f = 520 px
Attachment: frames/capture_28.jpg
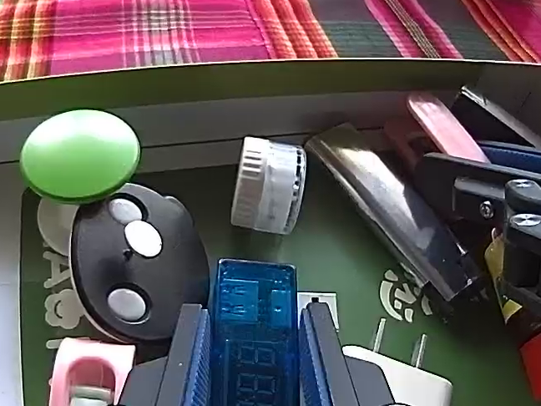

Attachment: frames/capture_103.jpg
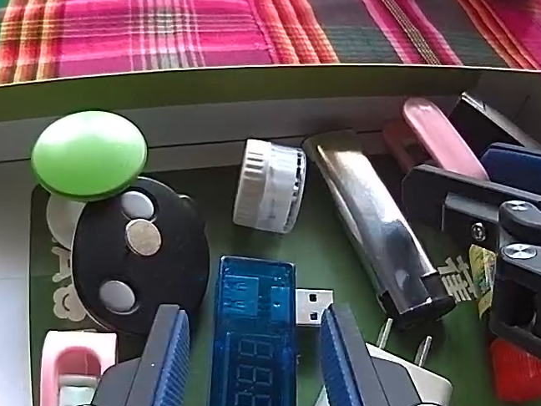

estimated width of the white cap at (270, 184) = 20 mm
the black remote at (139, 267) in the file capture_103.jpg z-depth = 133 mm
